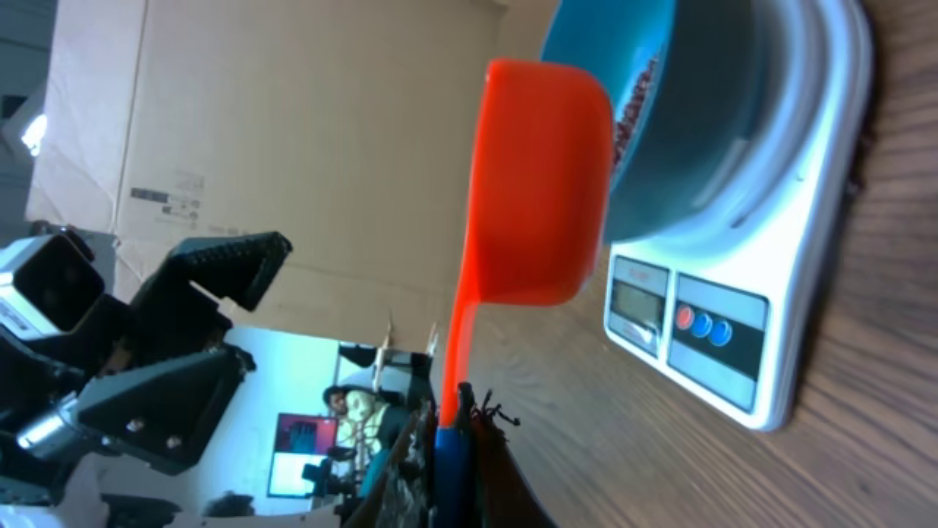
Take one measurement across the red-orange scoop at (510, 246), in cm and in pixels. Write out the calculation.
Actual size: about 2.9 cm
Edge pixels: (464, 240), (595, 258)
Apparent size = sqrt((595 - 464)^2 + (258 - 240)^2) = 132 px
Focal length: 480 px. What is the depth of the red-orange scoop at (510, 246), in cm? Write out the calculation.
Depth = focal length * actual size / apparent size = 480 * 2.9 / 132 = 10.5 cm
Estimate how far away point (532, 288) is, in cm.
10.4
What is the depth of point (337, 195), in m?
1.023
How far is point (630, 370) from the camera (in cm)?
33.8
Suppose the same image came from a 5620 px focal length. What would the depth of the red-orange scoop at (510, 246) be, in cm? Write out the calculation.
Depth = focal length * actual size / apparent size = 5620 * 2.9 / 132 = 123.5 cm
